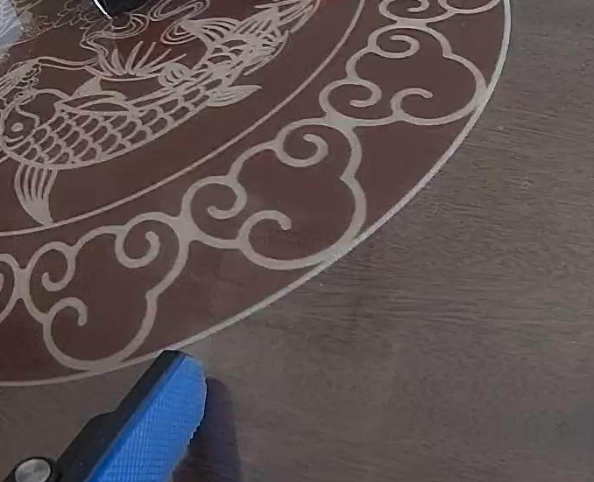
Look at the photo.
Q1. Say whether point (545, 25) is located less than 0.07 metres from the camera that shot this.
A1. no

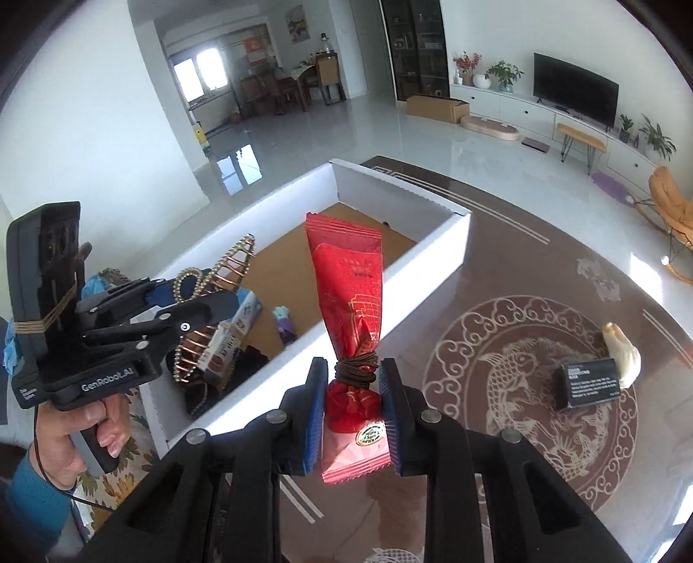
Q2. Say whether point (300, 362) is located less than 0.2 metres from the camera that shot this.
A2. no

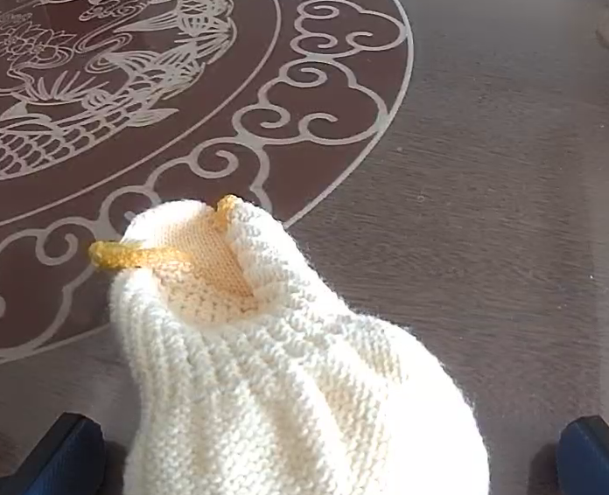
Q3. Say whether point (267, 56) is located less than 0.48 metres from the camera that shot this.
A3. yes

